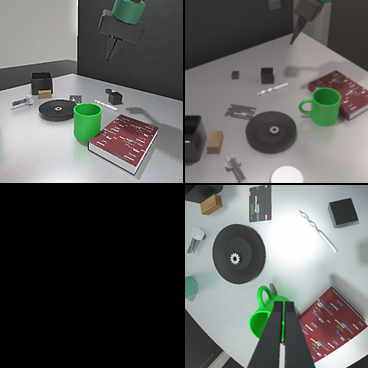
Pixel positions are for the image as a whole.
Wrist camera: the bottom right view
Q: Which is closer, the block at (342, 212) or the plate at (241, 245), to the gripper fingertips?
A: the block
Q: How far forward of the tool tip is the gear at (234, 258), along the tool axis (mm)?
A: 201 millimeters
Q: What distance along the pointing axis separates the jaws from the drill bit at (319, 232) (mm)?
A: 187 millimeters
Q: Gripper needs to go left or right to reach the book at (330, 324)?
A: right
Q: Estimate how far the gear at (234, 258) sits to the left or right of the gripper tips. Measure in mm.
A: 121 millimeters left
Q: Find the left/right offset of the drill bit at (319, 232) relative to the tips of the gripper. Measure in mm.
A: 64 millimeters right
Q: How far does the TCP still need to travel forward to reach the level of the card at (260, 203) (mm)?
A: 246 millimeters
